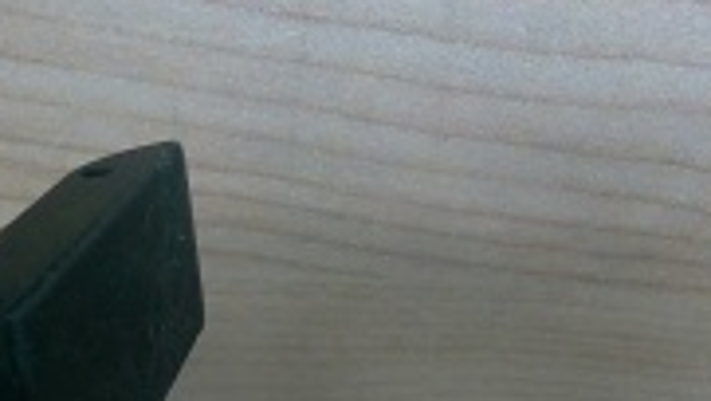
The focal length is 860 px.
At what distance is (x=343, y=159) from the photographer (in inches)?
5.02

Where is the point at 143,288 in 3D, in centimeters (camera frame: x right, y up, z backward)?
(-2.1, -0.9, -9.1)

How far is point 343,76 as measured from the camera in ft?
0.43

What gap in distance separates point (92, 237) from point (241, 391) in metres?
0.05

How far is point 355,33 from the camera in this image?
131 mm

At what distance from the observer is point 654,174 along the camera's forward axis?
125 mm

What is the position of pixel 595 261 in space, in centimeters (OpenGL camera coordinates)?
(3.6, -0.9, -12.3)

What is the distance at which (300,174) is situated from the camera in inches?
5.02

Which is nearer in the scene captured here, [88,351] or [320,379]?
[88,351]

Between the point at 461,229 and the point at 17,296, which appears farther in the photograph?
the point at 461,229

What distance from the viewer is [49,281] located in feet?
0.24

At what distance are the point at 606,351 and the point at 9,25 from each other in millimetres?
100

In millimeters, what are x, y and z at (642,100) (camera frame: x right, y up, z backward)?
(44, 15, -127)

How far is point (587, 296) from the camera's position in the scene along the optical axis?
12.2 cm

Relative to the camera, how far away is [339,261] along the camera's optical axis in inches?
4.91

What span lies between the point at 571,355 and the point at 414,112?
0.140ft

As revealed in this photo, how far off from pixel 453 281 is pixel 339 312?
0.67 inches

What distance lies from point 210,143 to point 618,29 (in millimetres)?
65

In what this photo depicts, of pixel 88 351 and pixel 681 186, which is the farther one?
pixel 681 186

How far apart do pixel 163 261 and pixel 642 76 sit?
0.252 feet

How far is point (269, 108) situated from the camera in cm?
13.0
